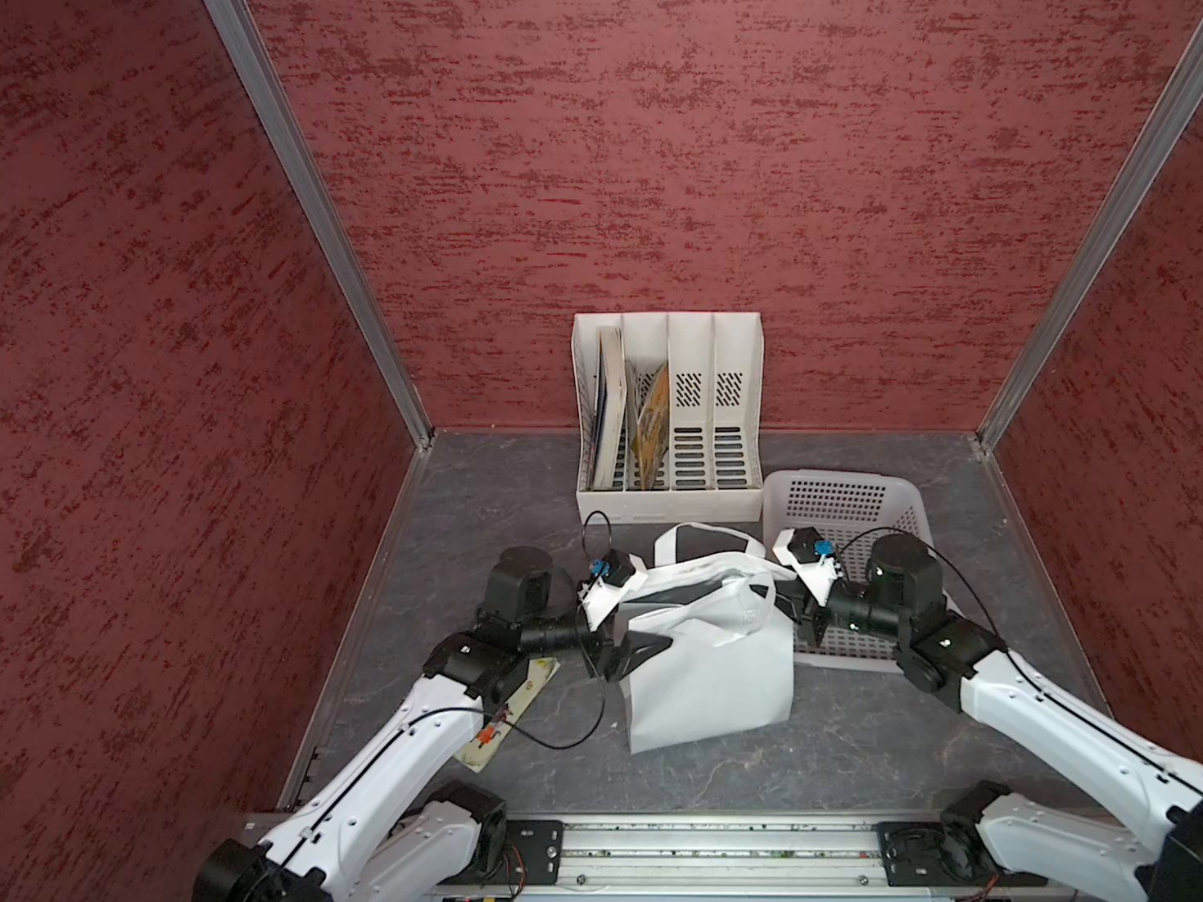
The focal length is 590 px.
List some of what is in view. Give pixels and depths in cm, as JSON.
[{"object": "white perforated plastic basket", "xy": [850, 509], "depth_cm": 105.8}, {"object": "white plastic file organizer", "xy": [667, 405], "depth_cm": 104.8}, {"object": "yellow story book", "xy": [648, 393], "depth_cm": 96.9}, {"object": "aluminium base rail", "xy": [605, 858], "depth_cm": 76.4}]
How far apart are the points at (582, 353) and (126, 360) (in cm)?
63.3
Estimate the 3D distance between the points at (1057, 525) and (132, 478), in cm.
131.5
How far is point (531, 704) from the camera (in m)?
0.873
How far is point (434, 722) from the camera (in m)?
0.516
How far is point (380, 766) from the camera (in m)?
0.475
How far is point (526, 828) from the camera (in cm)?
76.8
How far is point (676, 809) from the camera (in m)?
0.791
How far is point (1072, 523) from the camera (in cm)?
101.2
